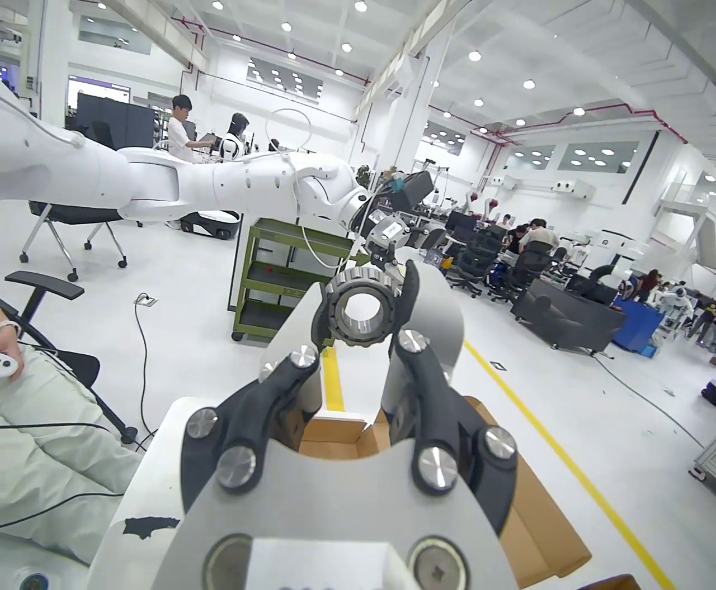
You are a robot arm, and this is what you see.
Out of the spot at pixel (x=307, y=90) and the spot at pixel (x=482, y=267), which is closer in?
The spot at pixel (x=482, y=267).
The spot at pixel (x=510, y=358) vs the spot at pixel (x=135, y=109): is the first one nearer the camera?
Yes.
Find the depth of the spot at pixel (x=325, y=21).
4.52 meters.
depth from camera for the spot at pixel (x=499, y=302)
3.67 meters.
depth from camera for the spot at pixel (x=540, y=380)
2.13 meters.
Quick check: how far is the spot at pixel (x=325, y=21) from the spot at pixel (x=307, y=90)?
1.64 meters.
